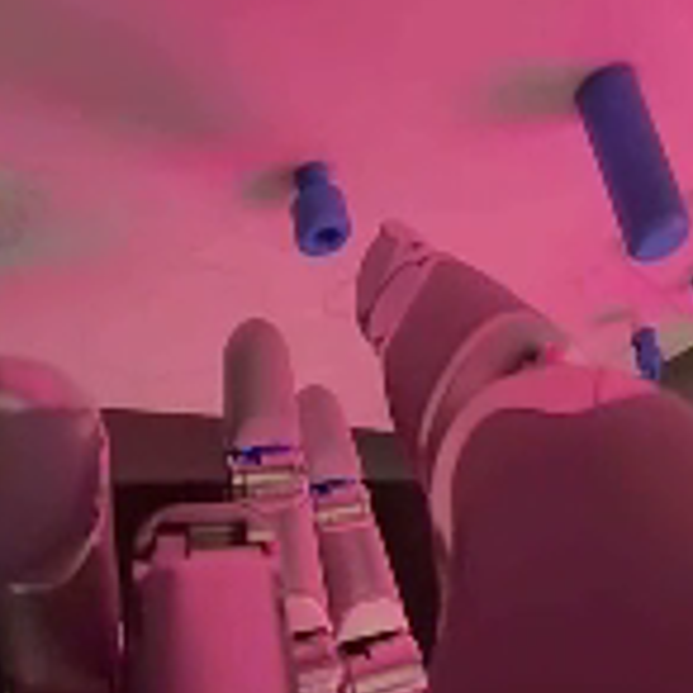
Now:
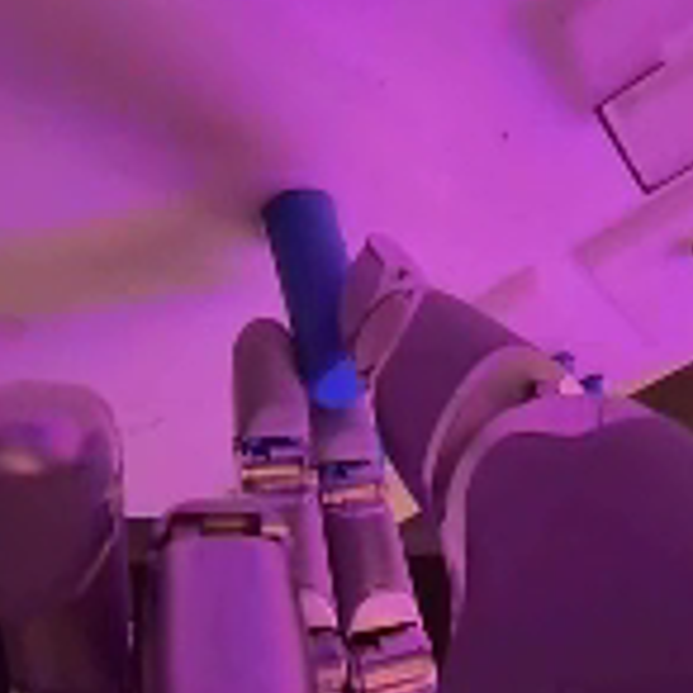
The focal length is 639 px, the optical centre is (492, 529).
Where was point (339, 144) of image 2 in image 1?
[637, 31]
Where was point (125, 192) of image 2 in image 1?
[449, 48]
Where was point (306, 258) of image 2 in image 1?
[632, 123]
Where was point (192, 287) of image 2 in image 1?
[465, 157]
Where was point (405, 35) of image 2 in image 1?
out of view
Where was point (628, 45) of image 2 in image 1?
out of view
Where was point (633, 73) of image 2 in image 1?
out of view
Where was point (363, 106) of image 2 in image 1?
out of view
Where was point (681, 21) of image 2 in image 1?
out of view
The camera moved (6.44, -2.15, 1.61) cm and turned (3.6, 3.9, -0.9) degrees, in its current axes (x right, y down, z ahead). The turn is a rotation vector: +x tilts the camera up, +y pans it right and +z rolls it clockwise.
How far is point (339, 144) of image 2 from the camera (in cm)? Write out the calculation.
Same point in image 1: (637, 31)
Lens distortion: too large to triangulate
Estimated depth ~ 13.6 cm
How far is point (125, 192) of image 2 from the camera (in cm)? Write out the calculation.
Same point in image 1: (449, 48)
Lens distortion: too large to triangulate
Estimated depth ~ 12.3 cm
